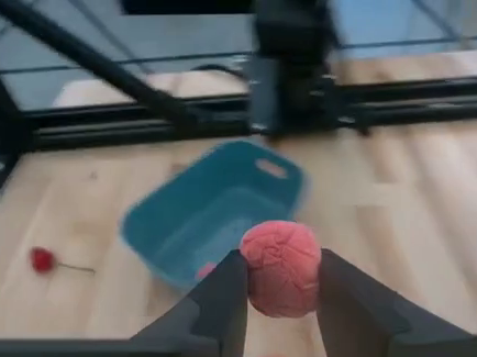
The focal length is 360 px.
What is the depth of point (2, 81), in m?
0.41
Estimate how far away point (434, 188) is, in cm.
37.7
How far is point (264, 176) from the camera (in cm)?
36.3
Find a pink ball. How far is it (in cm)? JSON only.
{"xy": [279, 247], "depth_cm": 9.6}
